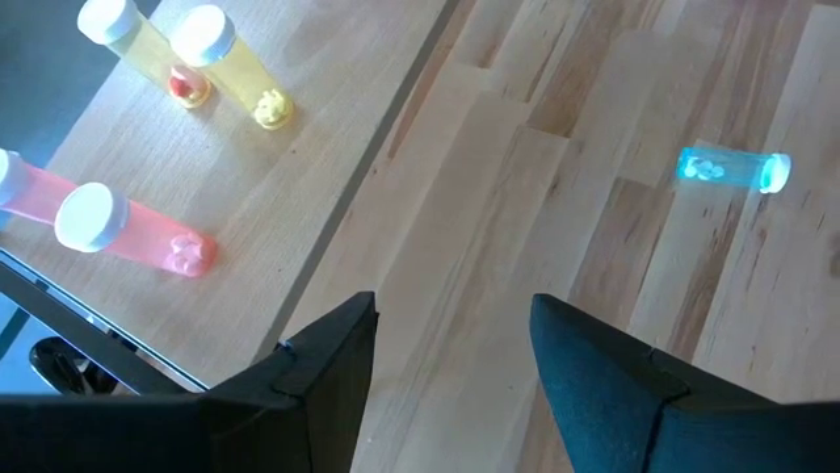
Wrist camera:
| the pink bottle at (103, 222) relative to gripper | Left by 0.129 m, up by 0.008 m, forward by 0.053 m. |
